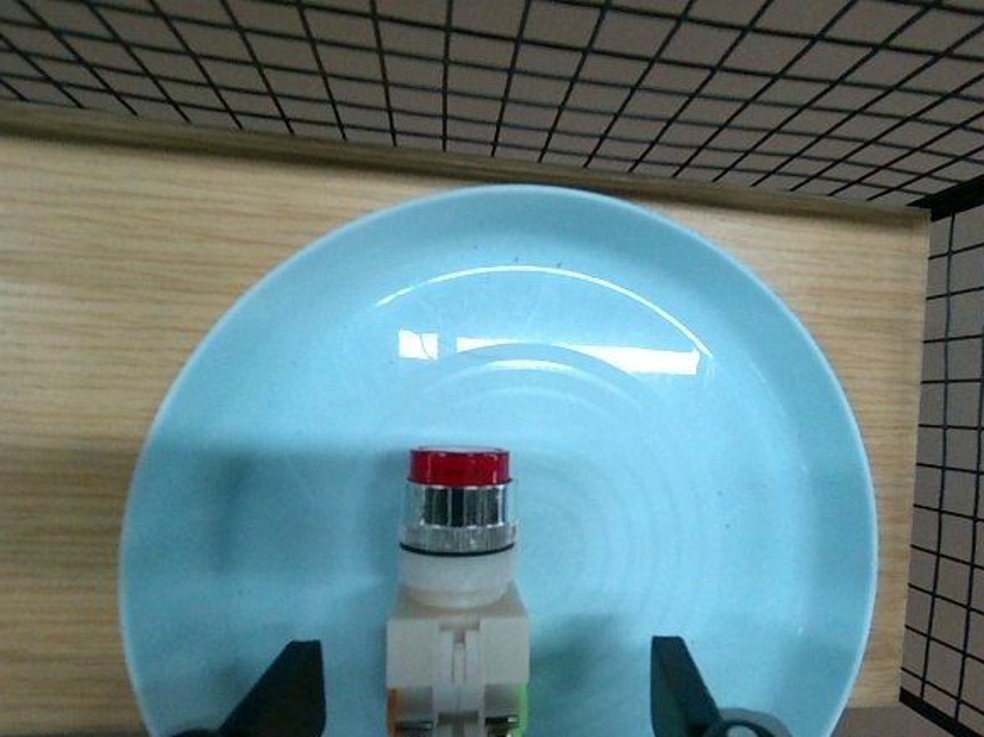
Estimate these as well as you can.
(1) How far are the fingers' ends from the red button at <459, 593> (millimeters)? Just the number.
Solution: 27
